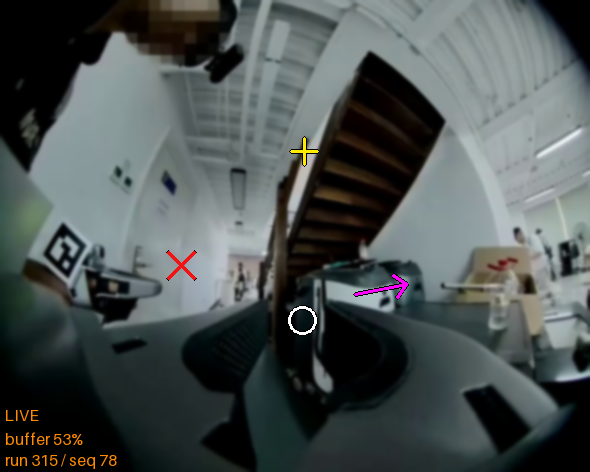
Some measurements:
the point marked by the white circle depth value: 105 cm
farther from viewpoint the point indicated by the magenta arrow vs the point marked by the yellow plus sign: the point marked by the yellow plus sign
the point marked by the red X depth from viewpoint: 153 cm
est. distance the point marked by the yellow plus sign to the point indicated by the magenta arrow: 165 cm
